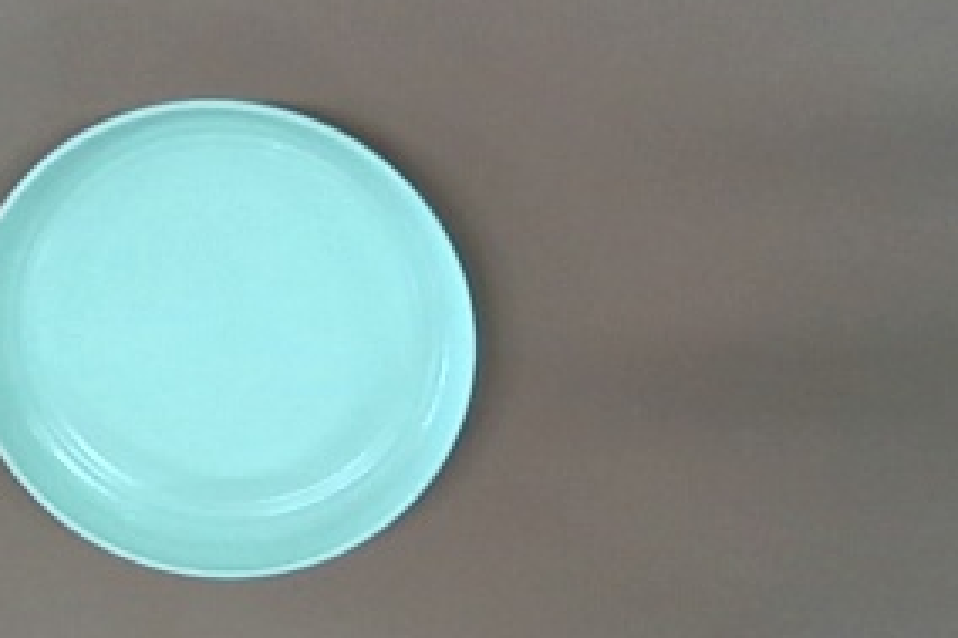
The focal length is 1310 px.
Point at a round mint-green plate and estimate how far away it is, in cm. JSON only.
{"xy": [220, 335], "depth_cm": 52.7}
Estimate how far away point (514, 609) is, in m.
0.569
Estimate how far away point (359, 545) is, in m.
0.561
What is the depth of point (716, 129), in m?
0.499
